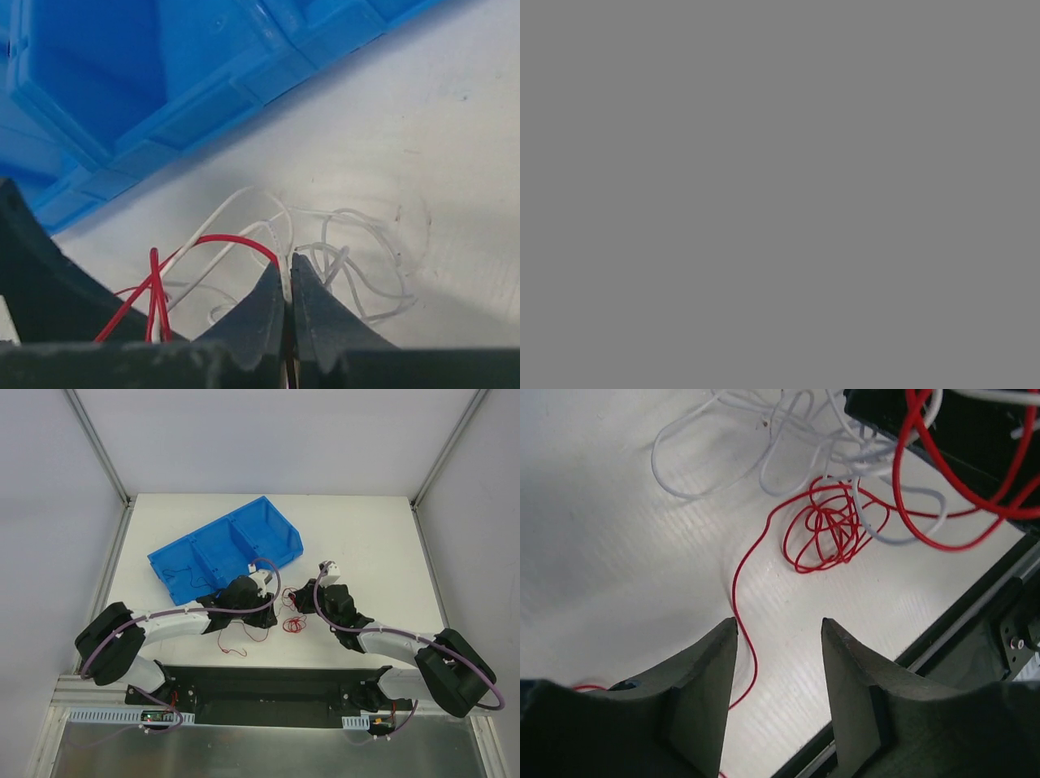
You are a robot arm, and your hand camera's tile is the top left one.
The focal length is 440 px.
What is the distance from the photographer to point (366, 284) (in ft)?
0.732

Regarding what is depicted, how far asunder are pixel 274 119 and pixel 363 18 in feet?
0.307

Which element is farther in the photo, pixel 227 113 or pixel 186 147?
pixel 186 147

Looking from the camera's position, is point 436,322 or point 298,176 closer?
point 436,322

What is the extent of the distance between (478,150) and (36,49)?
262 millimetres

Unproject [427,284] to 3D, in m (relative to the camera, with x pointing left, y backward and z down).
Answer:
(-0.081, -0.204, 0.043)

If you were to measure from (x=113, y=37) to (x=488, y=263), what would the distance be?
0.301 metres

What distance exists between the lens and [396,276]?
8.44 inches

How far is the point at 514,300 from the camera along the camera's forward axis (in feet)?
0.588

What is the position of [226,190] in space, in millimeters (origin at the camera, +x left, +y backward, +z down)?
(23, -303, -2)

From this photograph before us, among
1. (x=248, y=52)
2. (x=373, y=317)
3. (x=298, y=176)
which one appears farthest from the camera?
(x=298, y=176)

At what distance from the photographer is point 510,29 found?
0.213 meters

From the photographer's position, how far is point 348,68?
268mm

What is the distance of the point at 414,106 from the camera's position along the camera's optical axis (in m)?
0.234

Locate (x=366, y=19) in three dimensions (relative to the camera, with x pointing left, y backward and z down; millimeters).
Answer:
(-54, -221, -88)

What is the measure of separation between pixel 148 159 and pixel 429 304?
0.200 meters

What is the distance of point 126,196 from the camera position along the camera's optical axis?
1.216 ft

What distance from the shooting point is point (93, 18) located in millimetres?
334

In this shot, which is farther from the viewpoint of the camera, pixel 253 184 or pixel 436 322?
pixel 253 184

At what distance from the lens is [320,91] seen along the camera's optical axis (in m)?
0.276

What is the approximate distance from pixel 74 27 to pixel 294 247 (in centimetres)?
21.5

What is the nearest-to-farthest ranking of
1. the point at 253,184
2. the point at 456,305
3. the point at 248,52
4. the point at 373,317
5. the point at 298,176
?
1. the point at 456,305
2. the point at 373,317
3. the point at 248,52
4. the point at 298,176
5. the point at 253,184
